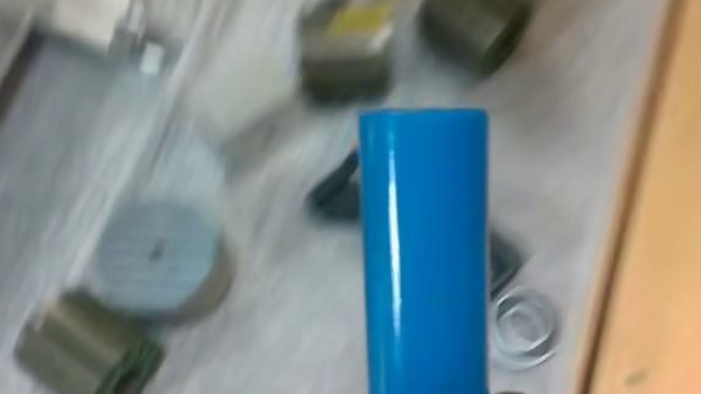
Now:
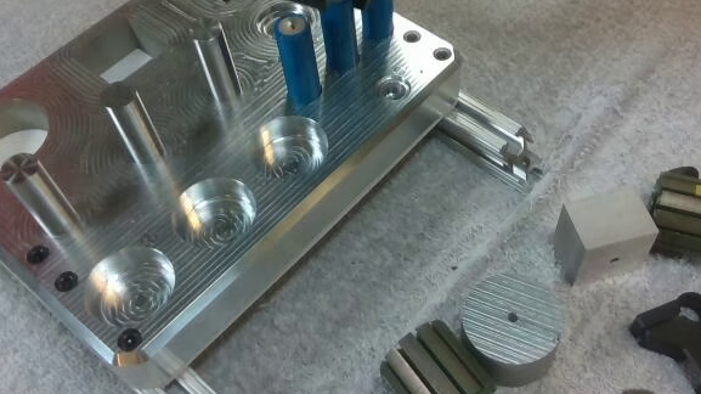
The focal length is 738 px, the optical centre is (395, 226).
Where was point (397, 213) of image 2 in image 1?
[18, 163]
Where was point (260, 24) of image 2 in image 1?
out of view
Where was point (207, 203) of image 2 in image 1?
out of view
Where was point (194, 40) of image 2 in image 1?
out of view
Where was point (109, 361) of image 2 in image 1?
out of view
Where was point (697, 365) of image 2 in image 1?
hidden
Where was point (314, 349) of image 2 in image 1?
out of view
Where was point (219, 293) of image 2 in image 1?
out of view
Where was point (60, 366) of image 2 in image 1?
out of view
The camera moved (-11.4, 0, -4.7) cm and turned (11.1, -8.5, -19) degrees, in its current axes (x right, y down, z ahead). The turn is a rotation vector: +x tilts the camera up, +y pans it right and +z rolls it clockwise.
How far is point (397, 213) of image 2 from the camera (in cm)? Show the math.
In image 1: (18, 163)
Lens distortion: small
With the camera's turn undone = (18, 163) rotated by (-11.1, 8.5, 19) degrees = (164, 210)
Disparity in x = 164 - 397 = -233 px
Pixels from centre = 164 - 395 = -231 px
Depth = (focal length * move right - pixels from centre * move ahead) / disparity = (738 * (-11.4) - (-231) * (-4.7)) / (-233) = (-8413.2 - 1085.7) / (-233) = -9498.9 / (-233) = 40.8 cm
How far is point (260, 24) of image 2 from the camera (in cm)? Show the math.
In image 1: out of view, so can't triangulate
Estimated depth ≈ 41.7 cm
